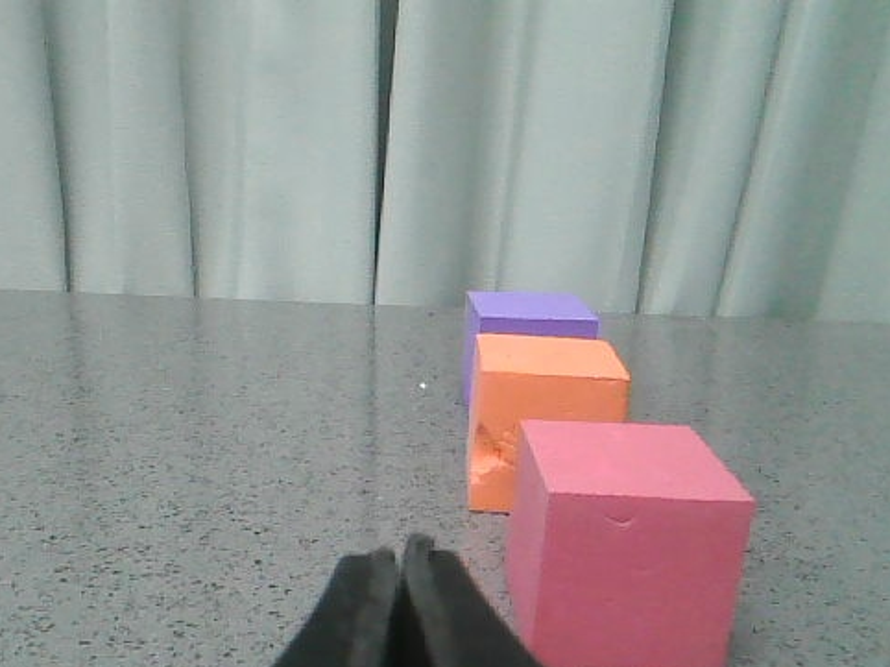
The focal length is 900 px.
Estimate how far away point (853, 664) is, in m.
0.289
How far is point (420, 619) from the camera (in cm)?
9.9
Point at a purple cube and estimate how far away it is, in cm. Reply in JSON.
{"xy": [492, 313], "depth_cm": 46.1}
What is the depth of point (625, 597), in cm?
26.9
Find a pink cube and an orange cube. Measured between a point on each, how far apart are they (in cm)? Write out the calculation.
Pink cube: pixel (630, 518), depth ≈ 26.0 cm
Orange cube: pixel (529, 377), depth ≈ 35.9 cm
Difference across the image ≈ 4.5 cm
Depth difference = 35.9 - 26.0 = 9.9 cm
Total distance = √(difference across the image² + depth difference²) = √(4.5² + 9.9²) = 10.9 cm
